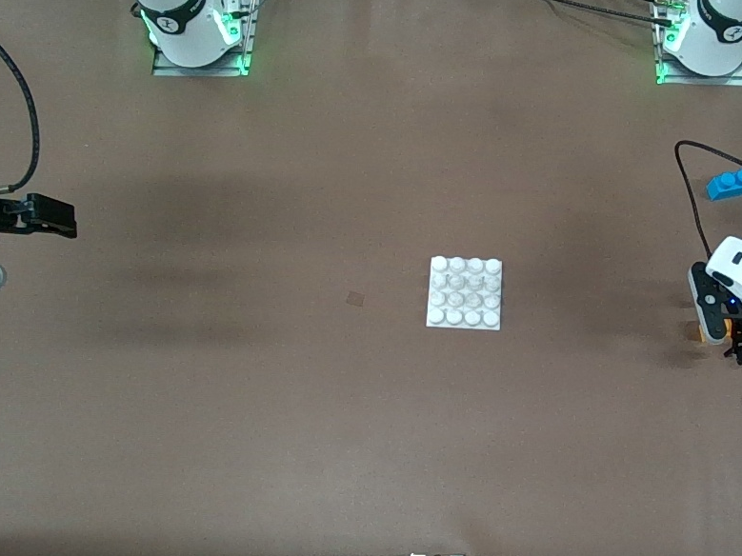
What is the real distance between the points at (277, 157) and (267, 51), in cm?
25.1
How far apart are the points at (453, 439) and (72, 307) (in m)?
0.716
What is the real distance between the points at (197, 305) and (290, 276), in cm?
17.0
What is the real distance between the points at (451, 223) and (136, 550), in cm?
75.1
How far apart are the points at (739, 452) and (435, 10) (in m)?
1.034
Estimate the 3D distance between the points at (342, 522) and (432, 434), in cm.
19.8
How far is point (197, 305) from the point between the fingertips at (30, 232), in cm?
39.3
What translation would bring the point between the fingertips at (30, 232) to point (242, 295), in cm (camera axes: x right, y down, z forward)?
12.1, 8.0, 38.5
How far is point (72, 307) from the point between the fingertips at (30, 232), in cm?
43.1
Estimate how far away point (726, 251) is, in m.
0.878
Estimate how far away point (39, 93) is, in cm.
125.3
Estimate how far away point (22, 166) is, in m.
1.198
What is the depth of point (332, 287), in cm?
112.1
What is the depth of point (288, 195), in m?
1.181
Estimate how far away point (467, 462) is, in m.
1.021
